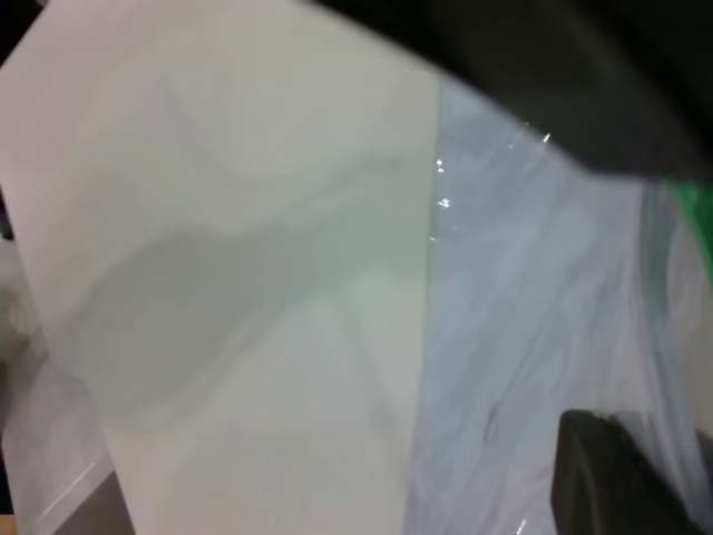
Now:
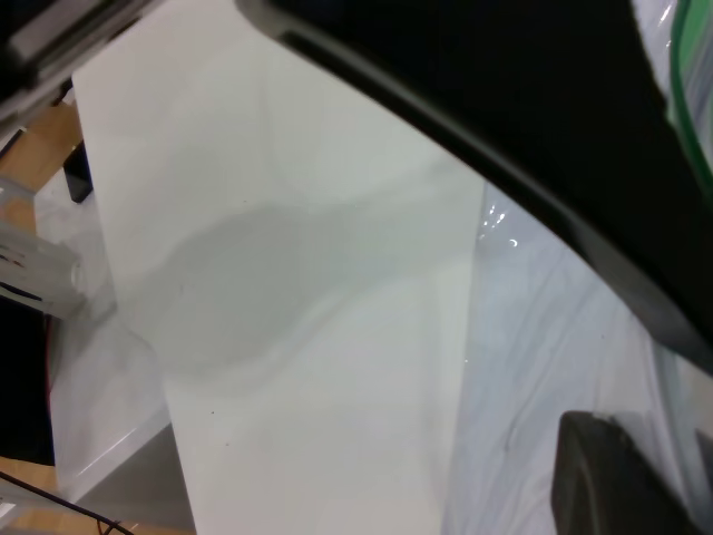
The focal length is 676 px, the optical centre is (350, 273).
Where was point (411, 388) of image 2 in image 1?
[347, 400]
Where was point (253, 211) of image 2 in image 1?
[176, 235]
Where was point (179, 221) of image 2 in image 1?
[103, 252]
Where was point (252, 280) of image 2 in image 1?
[181, 306]
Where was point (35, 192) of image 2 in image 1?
out of view
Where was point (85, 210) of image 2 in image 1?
[18, 247]
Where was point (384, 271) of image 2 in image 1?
[311, 284]
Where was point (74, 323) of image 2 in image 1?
[18, 365]
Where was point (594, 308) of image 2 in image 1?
[513, 300]
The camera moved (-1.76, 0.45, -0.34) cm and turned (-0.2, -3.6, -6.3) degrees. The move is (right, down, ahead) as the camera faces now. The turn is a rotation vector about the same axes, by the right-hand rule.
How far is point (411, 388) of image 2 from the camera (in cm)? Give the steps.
Match in image 1: (347, 400)
Lens distortion: small
With the camera's turn undone = (347, 400) rotated by (0.2, 3.6, 6.3) degrees = (376, 399)
Shift in x = 376 - 411 = -35 px
Pixels from centre = 376 - 350 = 26 px
Depth = (focal length * move right - pixels from centre * move ahead) / shift = (676 * (-1.76) - 26 * (-0.34)) / (-35) = (-1189.76 - (-8.84)) / (-35) = -1180.92 / (-35) = 33.7 cm
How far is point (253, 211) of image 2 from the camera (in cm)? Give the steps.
Match in image 1: (176, 235)
Lens distortion: small
With the camera's turn undone = (176, 235) rotated by (0.2, 3.6, 6.3) degrees = (226, 217)
Shift in x = 226 - 253 = -27 px
Pixels from centre = 226 - 350 = -124 px
Depth = (focal length * move right - pixels from centre * move ahead) / shift = (676 * (-1.76) - (-124) * (-0.34)) / (-27) = (-1189.76 - 42.16) / (-27) = -1231.92 / (-27) = 45.6 cm
